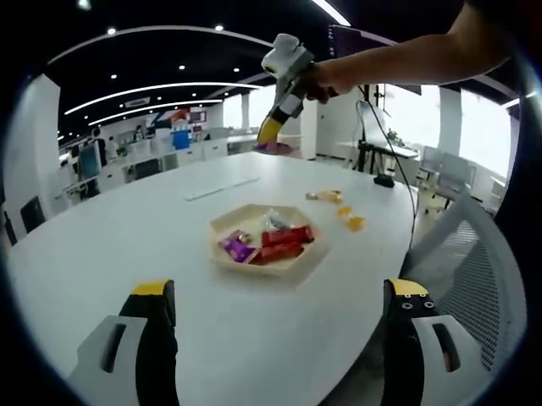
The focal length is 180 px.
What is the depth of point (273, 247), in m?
0.298
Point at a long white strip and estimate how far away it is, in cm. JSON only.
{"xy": [217, 101], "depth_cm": 571.2}
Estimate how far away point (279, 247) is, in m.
0.297
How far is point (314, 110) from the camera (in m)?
4.199
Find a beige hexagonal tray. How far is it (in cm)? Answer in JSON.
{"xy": [246, 217], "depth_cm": 40.9}
